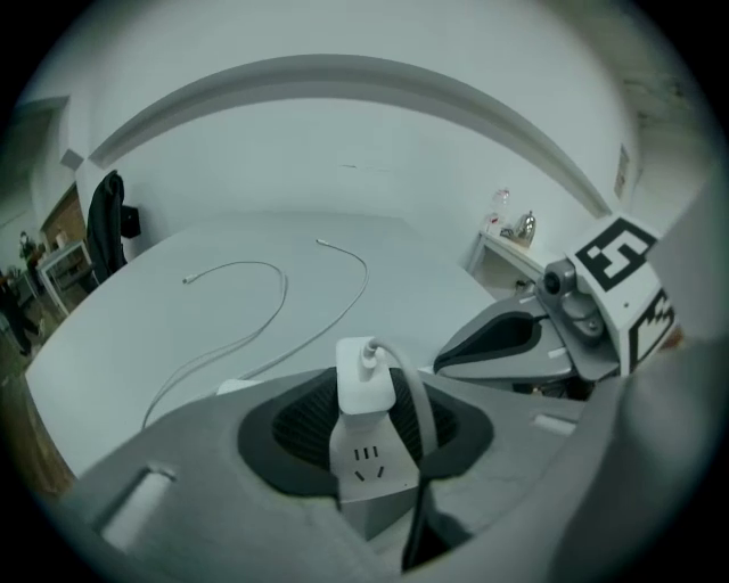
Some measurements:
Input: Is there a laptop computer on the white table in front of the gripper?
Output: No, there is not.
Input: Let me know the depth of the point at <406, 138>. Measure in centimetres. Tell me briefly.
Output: I'd say 70.7 cm.
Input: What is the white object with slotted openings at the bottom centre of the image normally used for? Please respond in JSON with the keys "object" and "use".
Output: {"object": "power outlet", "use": "supplying electricity to devices that are plugged into it"}
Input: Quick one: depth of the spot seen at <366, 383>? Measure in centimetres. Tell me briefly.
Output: About 9.2 cm.
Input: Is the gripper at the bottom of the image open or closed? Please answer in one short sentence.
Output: The gripper is closed around a white object.
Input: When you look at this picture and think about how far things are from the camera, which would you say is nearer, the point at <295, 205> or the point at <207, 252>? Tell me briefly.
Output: The point at <207, 252> sits closer.
